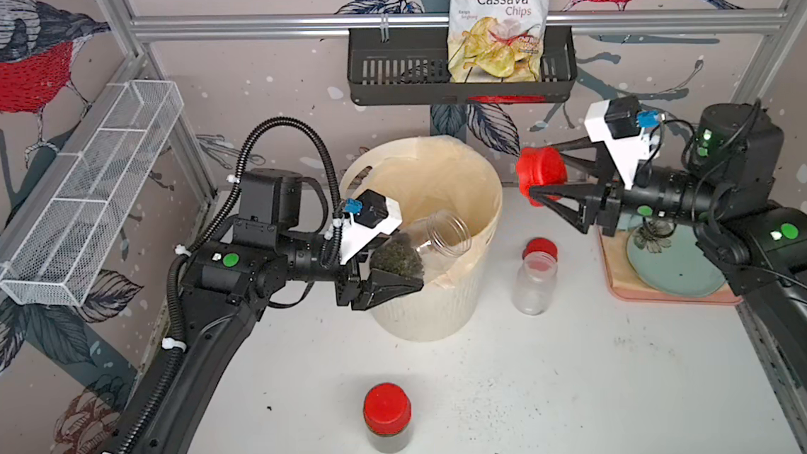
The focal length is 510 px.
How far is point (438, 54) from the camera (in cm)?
96.3
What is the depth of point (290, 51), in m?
1.035
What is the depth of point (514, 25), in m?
0.885
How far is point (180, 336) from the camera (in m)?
0.459
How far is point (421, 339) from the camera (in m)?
0.973
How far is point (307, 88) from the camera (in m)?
1.091
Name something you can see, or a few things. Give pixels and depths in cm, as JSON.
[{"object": "red jar lid", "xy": [539, 243], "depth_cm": 112.5}, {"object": "white wire mesh basket", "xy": [91, 186], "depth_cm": 81.1}]
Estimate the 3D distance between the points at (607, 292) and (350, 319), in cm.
52.2
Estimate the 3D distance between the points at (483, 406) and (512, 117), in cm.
63.6
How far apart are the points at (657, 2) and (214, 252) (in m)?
0.903
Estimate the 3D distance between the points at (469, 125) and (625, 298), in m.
0.503
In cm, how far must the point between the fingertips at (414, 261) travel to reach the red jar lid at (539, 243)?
52.9
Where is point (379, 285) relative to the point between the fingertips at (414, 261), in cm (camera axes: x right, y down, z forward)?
-3.8, 2.3, -7.2
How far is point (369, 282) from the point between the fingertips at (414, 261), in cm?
9.2
